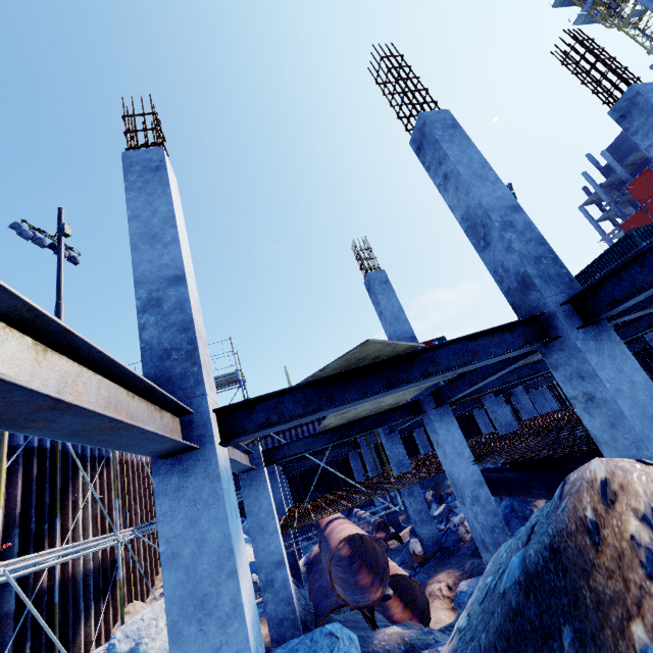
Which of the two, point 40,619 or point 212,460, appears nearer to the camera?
point 212,460

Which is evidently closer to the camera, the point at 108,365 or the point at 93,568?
the point at 108,365

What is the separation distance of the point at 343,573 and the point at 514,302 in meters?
8.39

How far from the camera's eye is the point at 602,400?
393cm

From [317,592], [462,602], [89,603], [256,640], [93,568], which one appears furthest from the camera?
[93,568]

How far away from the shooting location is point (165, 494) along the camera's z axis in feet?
9.95

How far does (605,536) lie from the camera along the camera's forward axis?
2.95 feet

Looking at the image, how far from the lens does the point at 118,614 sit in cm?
1057

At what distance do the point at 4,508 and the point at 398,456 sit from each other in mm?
11628

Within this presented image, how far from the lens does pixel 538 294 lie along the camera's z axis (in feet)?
14.5

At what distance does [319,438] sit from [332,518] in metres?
3.74

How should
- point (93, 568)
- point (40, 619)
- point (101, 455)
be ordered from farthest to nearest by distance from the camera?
1. point (101, 455)
2. point (93, 568)
3. point (40, 619)

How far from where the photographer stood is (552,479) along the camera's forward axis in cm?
786

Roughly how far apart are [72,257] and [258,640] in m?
19.4

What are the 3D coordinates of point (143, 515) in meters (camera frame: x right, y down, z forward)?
(-7.77, 8.03, 13.84)

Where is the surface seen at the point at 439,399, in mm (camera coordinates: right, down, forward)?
(2919, 1889, 8453)

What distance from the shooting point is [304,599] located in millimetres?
8977

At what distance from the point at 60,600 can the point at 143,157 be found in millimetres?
11256

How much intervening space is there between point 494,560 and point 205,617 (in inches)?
96.5

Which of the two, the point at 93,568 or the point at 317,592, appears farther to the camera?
the point at 93,568

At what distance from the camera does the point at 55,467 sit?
30.8 ft

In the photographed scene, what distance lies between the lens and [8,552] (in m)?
7.43

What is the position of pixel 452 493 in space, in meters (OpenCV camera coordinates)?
(7.21, 9.54, 18.67)
